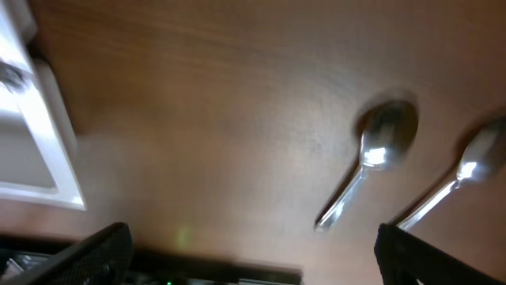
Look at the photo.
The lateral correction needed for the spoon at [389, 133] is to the right.
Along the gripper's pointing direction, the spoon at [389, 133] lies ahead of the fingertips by 12 cm.
